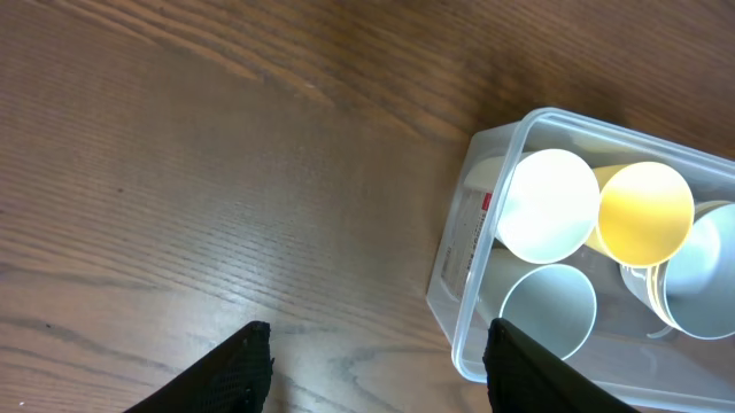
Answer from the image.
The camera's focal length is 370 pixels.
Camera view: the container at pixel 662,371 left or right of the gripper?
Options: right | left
right

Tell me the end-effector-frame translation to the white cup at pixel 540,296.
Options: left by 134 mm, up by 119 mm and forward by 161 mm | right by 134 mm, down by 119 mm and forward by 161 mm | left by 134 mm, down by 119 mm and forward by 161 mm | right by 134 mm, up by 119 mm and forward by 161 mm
right by 134 mm, down by 119 mm and forward by 161 mm

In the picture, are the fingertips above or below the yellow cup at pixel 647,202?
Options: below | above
below

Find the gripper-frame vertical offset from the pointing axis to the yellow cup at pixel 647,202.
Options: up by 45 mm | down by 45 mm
down by 45 mm

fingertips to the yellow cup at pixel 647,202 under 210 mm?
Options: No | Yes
No

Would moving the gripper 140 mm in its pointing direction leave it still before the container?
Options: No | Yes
Yes

